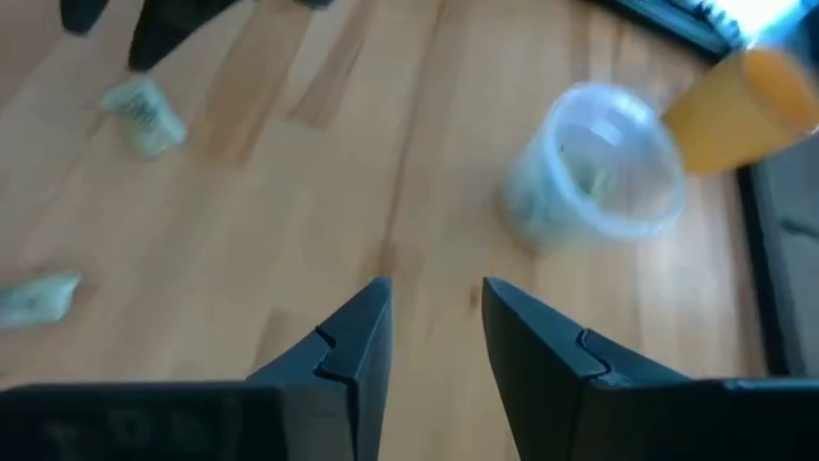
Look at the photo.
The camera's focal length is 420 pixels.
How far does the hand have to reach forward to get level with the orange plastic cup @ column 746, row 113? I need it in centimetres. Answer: Along where the gripper points, the separation between its tips and the orange plastic cup @ column 746, row 113 is 23.0 cm.
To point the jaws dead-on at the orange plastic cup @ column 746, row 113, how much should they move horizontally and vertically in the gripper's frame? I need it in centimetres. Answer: To center the orange plastic cup @ column 746, row 113 on the tool axis, the gripper moves 24.8 cm to the right and 2.7 cm up.
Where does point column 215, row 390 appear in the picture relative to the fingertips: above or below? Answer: Point column 215, row 390 appears below the fingertips in the picture.
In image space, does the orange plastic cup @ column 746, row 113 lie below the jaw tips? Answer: No.
